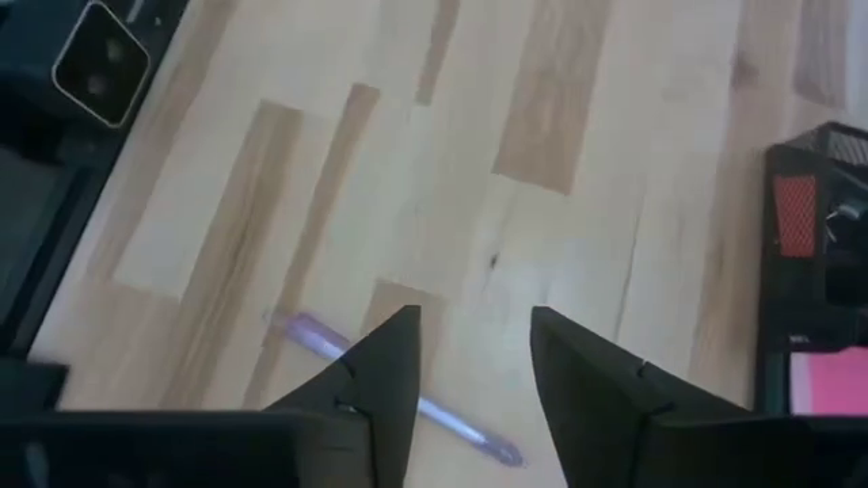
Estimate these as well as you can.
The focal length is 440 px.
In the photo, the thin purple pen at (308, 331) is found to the left of the gripper.
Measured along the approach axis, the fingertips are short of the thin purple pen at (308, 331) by 9.2 cm.
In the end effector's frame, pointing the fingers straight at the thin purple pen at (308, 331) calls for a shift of 7.3 cm left and 5.9 cm down.
